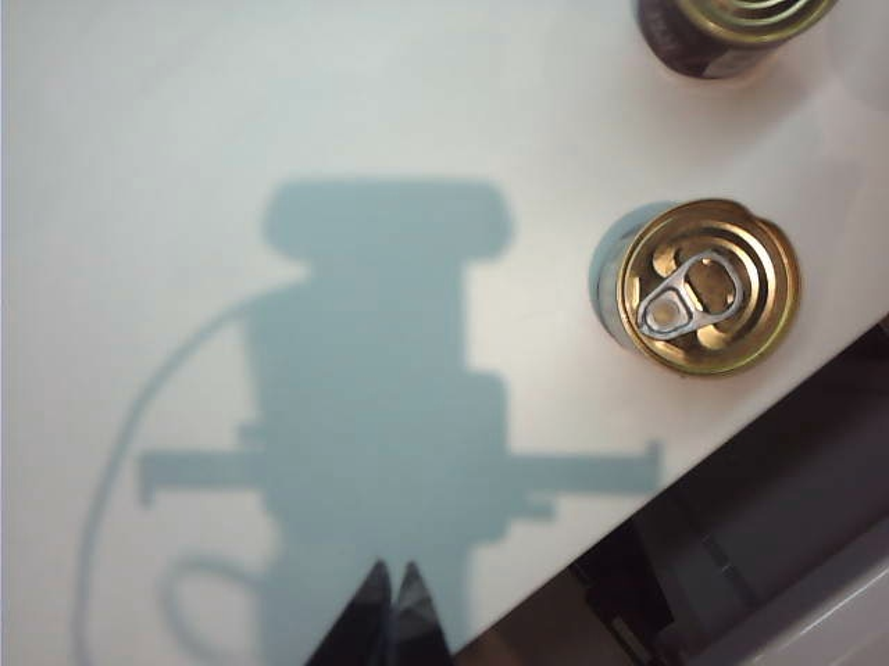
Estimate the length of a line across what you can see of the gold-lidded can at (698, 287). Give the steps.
Physical span ≈ 5.2 cm
Edge pixels: (659, 362), (741, 206)
Span in the image = sqrt((741 - 659)^2 + (362 - 206)^2) = 176 px
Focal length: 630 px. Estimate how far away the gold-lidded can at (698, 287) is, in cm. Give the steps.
Distance = focal length * physical span / span in the image = 630 * 5.2 / 176 = 18.6 cm
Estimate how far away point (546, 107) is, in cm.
22.4
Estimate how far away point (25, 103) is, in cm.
23.2
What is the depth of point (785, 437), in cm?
63.6
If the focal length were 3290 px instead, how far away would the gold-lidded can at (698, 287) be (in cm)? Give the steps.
Distance = focal length * physical span / span in the image = 3290 * 5.2 / 176 = 97.2 cm
